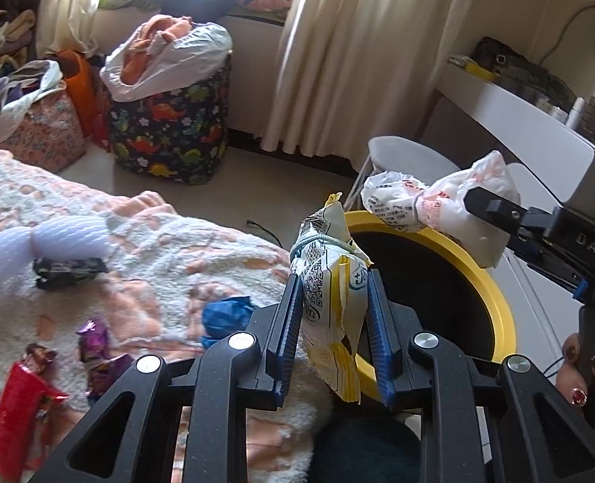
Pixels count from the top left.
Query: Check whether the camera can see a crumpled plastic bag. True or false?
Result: true
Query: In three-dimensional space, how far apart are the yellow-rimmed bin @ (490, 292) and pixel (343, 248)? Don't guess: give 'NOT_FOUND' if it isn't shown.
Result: 32.2 centimetres
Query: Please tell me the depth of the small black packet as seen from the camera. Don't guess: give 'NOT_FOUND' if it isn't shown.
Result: 21.8 centimetres
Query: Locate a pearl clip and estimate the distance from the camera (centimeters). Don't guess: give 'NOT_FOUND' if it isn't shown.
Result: NOT_FOUND
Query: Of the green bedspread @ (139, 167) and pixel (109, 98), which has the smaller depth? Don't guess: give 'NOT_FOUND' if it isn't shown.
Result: NOT_FOUND
